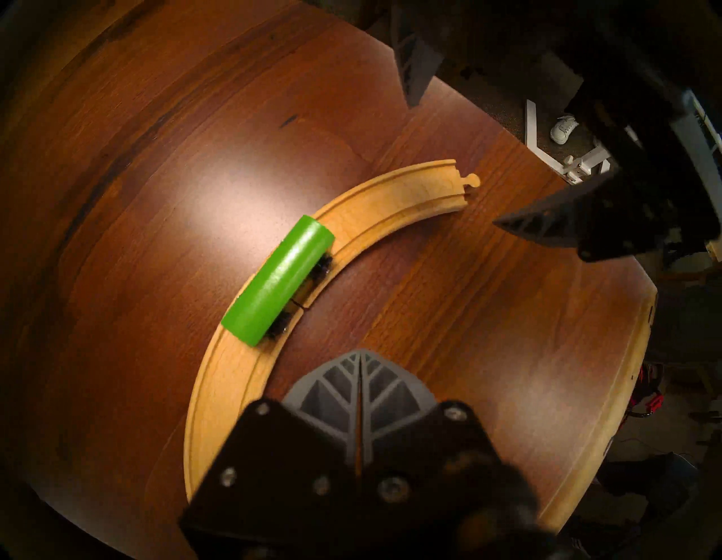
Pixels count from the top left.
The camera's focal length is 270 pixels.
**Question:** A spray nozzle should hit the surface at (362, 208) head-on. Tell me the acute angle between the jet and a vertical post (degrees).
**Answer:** 2

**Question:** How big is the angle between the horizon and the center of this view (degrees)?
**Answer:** 76

